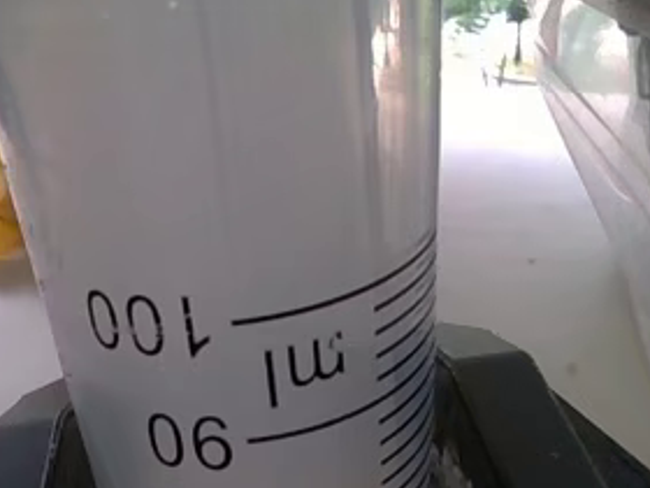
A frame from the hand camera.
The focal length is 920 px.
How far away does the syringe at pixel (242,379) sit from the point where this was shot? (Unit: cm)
6.8
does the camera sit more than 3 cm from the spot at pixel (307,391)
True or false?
True
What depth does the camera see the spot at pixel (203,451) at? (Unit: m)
0.070
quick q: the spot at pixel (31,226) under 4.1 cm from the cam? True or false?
False
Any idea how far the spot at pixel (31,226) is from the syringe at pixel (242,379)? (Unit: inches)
0.8
